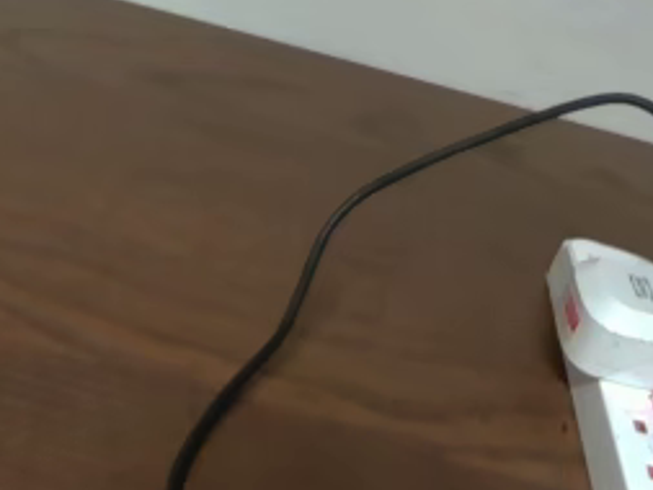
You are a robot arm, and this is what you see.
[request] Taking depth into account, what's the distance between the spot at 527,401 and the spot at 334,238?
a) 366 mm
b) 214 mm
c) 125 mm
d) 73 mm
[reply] c)
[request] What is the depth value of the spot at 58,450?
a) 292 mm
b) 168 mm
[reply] a)
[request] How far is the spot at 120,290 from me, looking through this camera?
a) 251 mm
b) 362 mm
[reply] b)
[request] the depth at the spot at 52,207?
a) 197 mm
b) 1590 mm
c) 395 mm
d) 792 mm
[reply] c)
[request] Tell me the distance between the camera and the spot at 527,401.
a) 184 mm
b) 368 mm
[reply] b)
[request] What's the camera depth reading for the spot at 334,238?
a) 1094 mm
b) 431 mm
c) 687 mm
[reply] b)
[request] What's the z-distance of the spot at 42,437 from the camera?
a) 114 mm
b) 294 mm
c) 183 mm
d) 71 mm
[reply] b)
